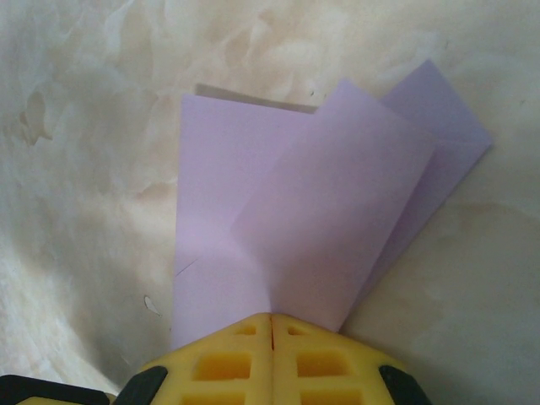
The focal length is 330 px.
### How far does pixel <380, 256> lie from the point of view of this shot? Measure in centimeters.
7.2 cm

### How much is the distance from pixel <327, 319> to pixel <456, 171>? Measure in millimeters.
45 mm

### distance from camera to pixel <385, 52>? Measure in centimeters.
6.5 cm

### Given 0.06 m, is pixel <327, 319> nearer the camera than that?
nope

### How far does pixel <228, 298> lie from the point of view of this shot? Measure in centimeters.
10.3 cm

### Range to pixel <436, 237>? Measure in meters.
0.064 m

